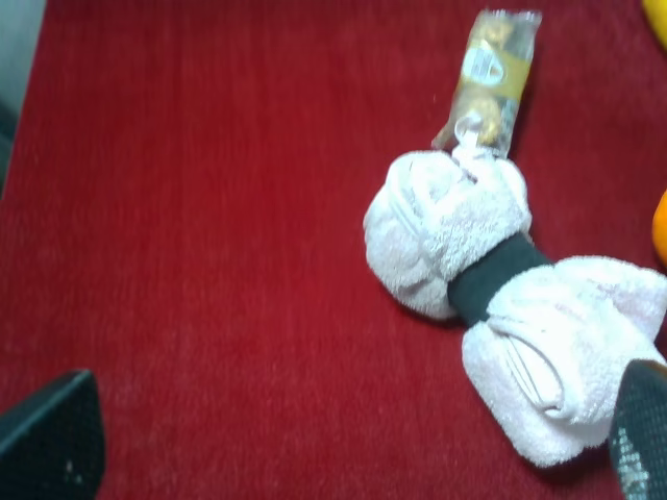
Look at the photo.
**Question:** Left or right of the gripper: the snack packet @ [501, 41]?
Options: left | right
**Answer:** right

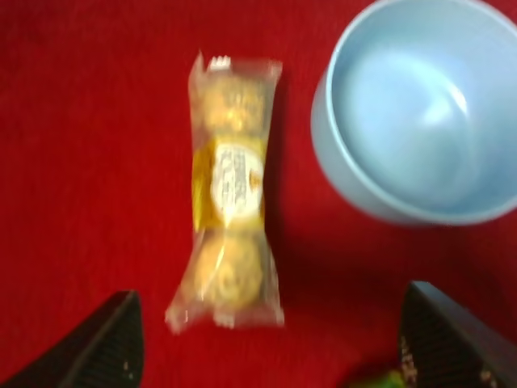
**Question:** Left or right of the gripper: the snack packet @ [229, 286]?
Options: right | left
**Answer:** left

